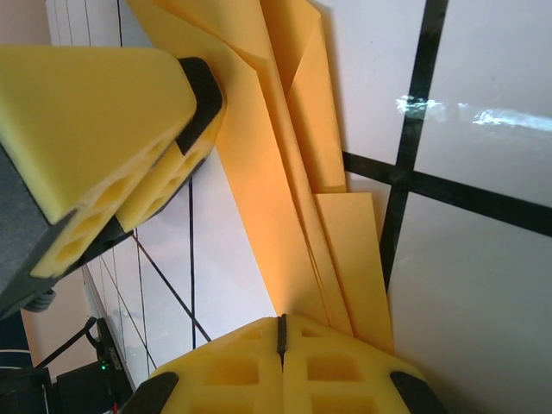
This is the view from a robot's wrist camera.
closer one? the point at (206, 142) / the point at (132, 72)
the point at (132, 72)
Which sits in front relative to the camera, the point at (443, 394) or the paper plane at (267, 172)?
the point at (443, 394)
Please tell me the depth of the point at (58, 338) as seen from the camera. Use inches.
about 27.1 inches
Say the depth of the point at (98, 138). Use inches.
about 2.6 inches
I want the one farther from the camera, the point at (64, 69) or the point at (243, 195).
the point at (243, 195)
